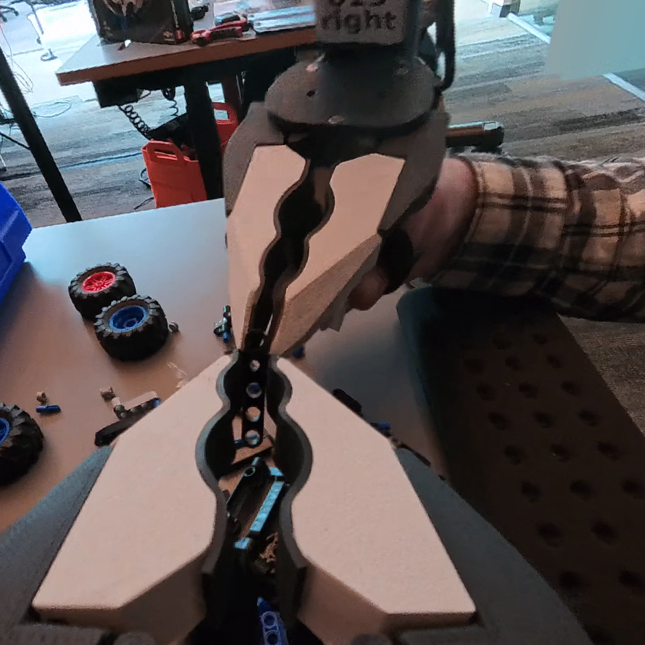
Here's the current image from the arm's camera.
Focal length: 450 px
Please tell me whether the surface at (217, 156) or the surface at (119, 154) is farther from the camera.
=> surface at (119, 154)
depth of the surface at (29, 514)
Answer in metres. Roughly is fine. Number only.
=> 0.07
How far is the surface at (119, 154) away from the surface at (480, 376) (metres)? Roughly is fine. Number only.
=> 2.92
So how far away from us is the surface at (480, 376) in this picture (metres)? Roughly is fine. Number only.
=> 0.28
